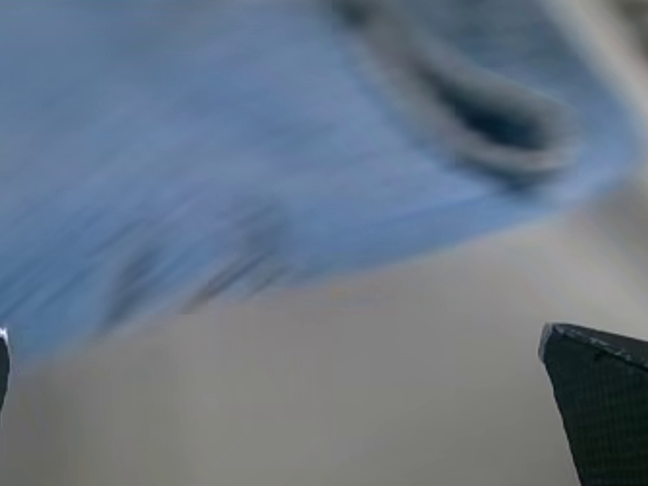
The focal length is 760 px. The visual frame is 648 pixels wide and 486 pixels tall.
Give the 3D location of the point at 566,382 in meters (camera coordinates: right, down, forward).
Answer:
(0.030, 0.018, 0.101)

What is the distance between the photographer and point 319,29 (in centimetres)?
26.4

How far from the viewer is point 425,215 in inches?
9.16

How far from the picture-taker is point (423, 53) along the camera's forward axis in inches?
10.87

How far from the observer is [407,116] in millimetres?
263

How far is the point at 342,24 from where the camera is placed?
0.276 meters

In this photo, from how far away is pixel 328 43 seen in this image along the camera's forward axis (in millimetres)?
263

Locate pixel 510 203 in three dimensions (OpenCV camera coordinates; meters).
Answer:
(0.060, -0.013, 0.262)

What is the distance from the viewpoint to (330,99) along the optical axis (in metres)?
0.241

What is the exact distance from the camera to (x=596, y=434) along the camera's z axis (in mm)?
93

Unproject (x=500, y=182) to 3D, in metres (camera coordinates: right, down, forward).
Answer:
(0.057, -0.020, 0.262)

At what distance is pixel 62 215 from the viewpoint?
0.457 feet
